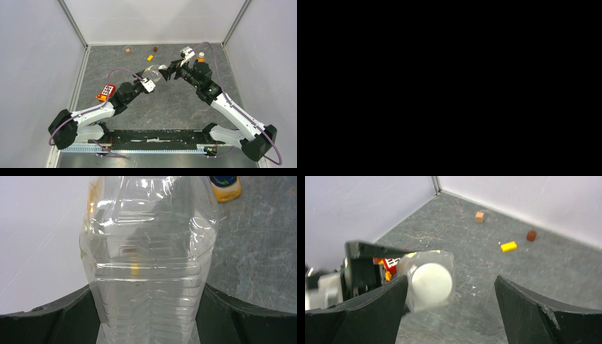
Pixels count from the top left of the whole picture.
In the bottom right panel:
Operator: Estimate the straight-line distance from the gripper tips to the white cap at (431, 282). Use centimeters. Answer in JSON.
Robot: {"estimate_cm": 2.0}
